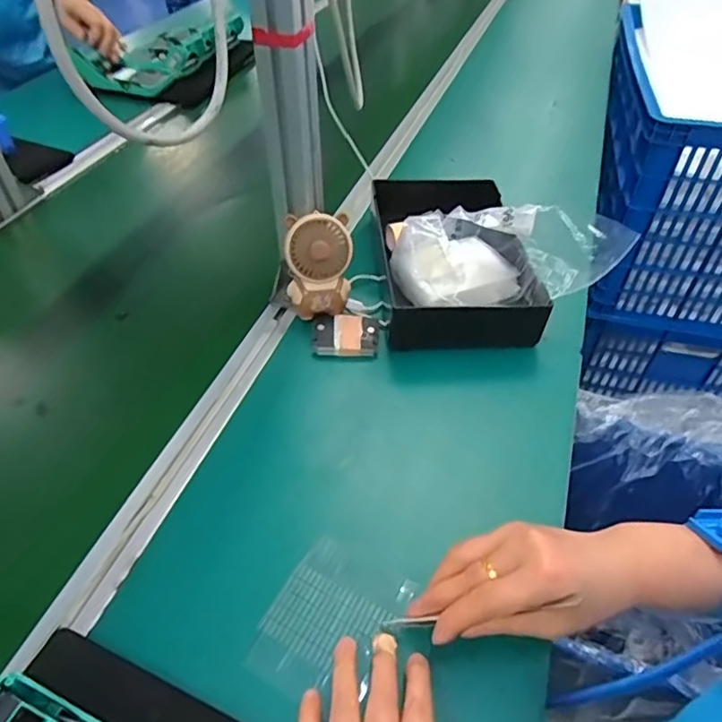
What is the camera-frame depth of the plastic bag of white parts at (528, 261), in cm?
58.3
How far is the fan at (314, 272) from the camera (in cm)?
57.5
